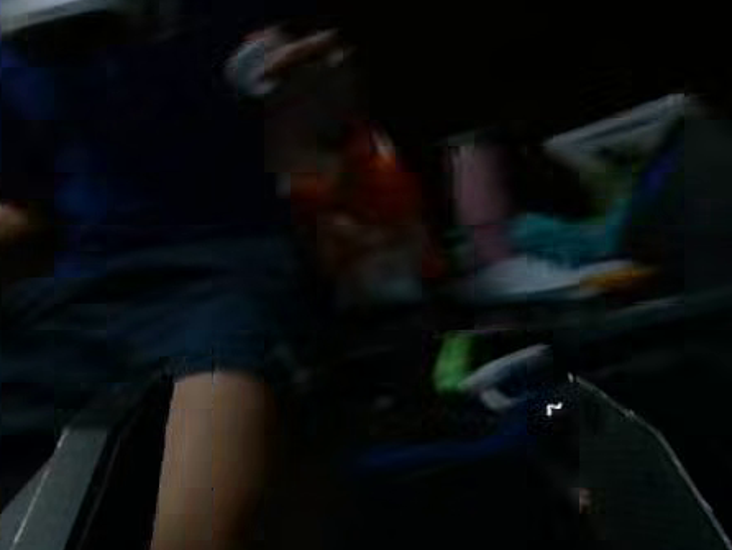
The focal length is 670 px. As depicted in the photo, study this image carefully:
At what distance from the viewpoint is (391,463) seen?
45.3 centimetres

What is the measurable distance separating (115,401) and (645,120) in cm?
82.6

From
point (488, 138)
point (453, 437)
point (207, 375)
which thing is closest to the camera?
point (453, 437)

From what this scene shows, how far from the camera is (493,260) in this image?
95.9 centimetres

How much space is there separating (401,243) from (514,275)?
0.193 metres

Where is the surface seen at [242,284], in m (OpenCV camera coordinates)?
(-0.132, 0.010, 0.701)

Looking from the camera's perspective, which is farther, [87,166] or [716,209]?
[87,166]

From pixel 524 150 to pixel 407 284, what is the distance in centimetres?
24.5

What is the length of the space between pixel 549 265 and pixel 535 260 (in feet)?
0.072

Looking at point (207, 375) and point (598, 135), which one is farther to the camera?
point (598, 135)

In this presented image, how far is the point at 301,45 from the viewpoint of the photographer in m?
0.600

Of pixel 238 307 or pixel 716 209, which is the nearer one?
pixel 716 209

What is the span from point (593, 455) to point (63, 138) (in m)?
0.815

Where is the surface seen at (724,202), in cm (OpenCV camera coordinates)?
(28.5, -5.7, 55.0)

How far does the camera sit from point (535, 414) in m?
0.448

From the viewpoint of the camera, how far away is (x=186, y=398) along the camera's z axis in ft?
1.821

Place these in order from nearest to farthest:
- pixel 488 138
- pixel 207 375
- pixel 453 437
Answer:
pixel 453 437, pixel 207 375, pixel 488 138

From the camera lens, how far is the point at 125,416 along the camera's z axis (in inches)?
3.36

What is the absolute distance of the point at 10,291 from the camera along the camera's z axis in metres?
0.796

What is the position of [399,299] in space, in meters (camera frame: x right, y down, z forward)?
(0.044, 0.032, 0.890)

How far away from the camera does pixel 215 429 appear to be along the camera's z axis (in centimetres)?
52.6

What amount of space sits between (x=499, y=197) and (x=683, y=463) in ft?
2.901

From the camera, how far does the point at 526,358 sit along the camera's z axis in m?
0.512
